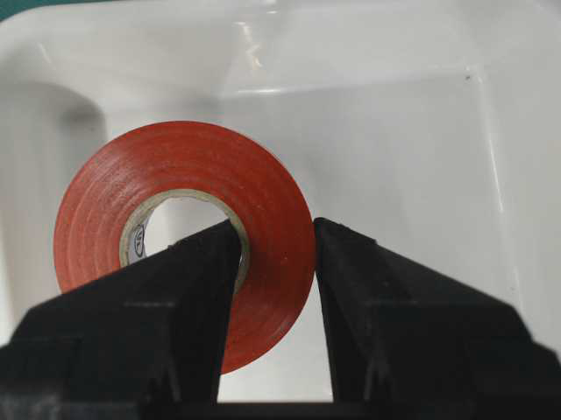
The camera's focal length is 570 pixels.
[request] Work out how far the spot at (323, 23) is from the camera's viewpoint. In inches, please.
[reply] Close to 7.8 inches.
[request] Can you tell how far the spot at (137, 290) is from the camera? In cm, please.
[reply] Its depth is about 9.6 centimeters.
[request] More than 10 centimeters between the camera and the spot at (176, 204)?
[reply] yes
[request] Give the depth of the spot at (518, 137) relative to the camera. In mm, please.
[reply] Roughly 233 millimeters.
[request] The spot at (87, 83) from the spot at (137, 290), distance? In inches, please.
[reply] 5.2 inches
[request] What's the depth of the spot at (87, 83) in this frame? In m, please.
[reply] It's about 0.205 meters away.
